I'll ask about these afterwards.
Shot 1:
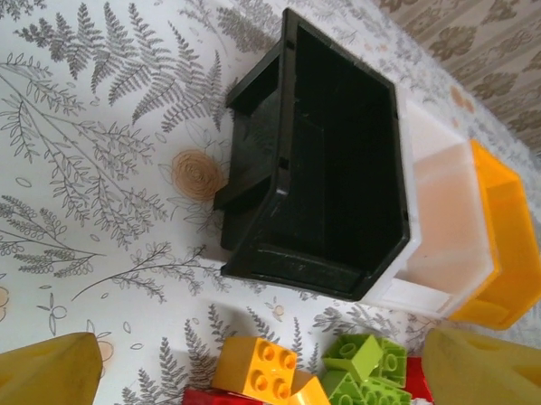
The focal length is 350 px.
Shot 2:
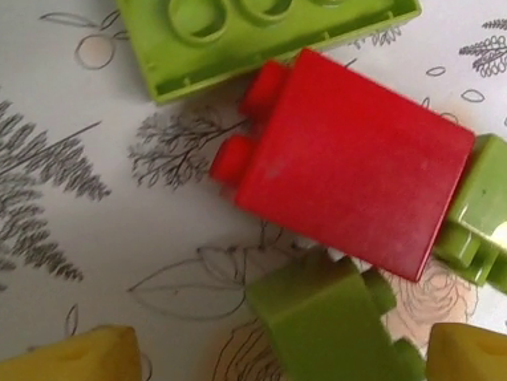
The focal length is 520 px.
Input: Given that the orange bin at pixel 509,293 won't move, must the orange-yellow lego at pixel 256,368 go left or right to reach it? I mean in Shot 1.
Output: right
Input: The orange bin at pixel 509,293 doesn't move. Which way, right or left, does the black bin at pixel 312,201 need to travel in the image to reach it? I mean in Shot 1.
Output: right
